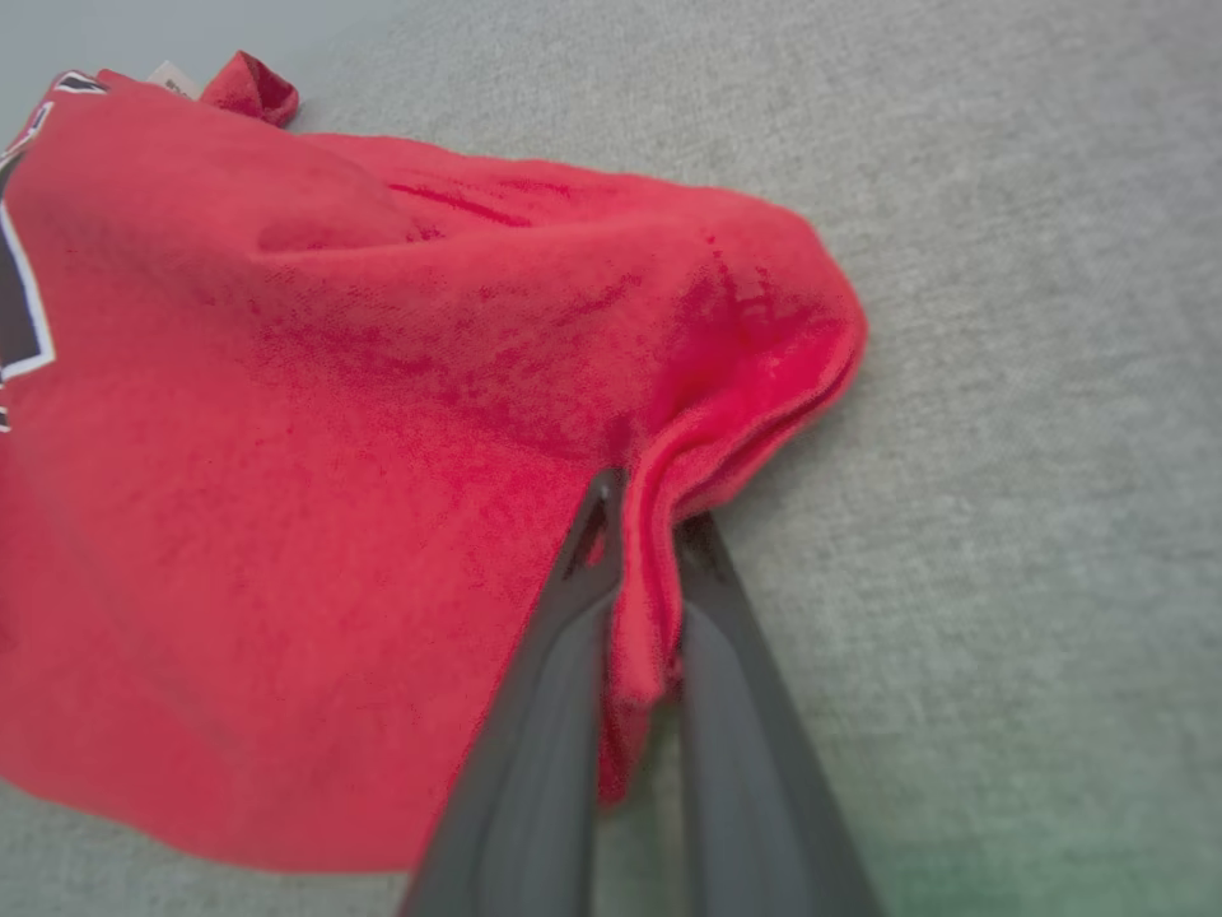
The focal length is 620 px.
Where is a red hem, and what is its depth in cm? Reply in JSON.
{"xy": [727, 396], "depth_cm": 9.1}
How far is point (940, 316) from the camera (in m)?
0.093
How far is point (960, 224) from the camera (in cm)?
9.9
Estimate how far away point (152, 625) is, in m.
0.095
